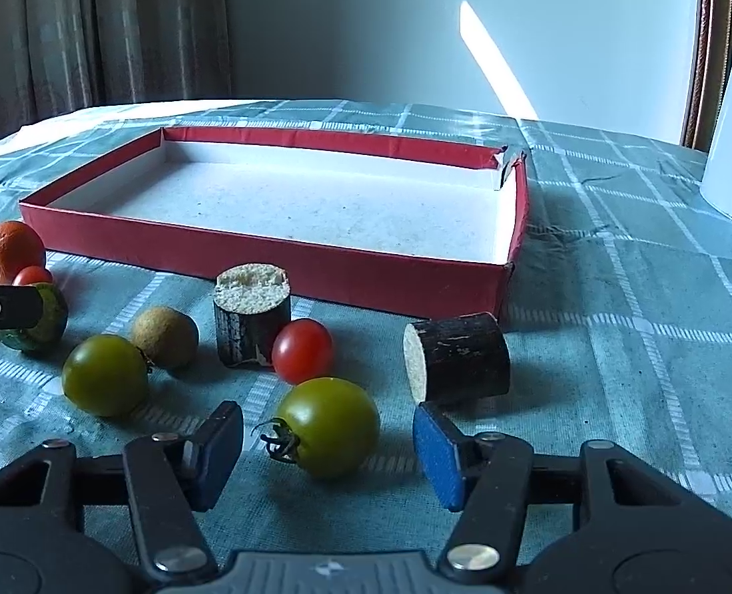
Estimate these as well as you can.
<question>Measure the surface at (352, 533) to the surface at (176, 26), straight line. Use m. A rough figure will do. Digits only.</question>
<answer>1.35</answer>
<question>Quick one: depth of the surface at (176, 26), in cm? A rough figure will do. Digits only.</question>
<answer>112</answer>
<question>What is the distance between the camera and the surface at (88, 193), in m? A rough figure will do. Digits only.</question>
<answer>0.35</answer>
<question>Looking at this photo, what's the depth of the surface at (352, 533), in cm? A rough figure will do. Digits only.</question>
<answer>14</answer>
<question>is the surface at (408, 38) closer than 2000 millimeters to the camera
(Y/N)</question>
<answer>Y</answer>
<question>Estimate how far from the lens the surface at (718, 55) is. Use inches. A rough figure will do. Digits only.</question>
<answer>28</answer>
